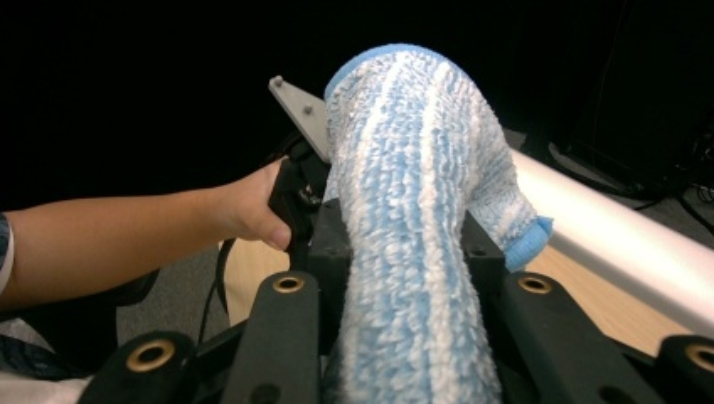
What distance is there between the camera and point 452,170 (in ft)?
0.283

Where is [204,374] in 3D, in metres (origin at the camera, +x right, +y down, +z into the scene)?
(-0.027, 0.031, 0.066)

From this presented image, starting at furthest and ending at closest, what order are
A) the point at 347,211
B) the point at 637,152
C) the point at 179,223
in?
the point at 637,152, the point at 179,223, the point at 347,211

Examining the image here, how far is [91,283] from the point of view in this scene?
1.211 ft

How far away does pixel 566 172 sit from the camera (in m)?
1.755

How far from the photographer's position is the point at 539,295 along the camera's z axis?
68 millimetres

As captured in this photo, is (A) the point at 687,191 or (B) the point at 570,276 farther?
(A) the point at 687,191

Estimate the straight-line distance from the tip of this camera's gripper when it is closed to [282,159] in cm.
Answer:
17.1

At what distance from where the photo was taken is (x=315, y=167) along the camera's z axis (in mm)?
250

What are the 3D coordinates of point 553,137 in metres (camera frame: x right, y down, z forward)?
(0.941, -0.308, 1.742)

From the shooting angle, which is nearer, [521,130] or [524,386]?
[524,386]

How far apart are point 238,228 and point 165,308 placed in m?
1.091

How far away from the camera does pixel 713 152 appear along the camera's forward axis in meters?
1.649

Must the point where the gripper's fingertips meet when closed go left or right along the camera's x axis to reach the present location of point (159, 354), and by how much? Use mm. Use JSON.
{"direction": "left", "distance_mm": 41}

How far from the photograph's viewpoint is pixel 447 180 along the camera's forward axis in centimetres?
8.4

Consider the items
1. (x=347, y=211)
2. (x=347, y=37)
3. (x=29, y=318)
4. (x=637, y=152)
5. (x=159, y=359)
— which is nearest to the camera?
(x=159, y=359)

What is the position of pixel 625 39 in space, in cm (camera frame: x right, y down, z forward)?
(106.3, -64.1, 143.3)

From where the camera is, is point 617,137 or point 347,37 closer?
point 347,37

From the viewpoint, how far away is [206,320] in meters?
1.187

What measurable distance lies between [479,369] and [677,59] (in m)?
1.844

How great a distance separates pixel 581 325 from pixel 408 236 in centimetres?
3.3

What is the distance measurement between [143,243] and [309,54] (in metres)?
1.033

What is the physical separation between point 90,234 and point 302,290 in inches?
14.77

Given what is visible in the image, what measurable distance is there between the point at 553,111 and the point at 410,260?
183.0 cm

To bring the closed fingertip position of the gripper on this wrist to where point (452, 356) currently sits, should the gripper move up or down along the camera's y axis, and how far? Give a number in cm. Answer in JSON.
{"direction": "down", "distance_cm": 1.9}

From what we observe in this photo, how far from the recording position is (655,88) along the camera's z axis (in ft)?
4.734

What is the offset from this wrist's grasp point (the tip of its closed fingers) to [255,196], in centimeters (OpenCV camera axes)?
(-8.5, -1.1, 16.4)
